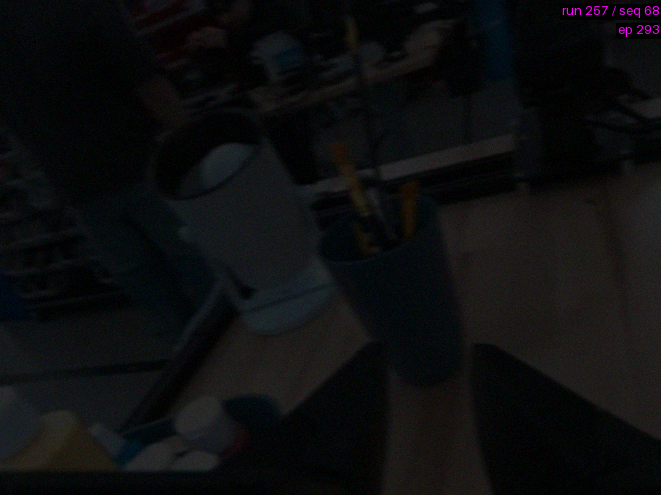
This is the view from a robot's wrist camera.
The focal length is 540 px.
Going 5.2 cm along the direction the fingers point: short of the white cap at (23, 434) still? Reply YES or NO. YES
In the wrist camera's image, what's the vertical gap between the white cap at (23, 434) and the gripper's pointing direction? A correction of 9.5 cm down.
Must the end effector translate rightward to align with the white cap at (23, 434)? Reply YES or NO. NO
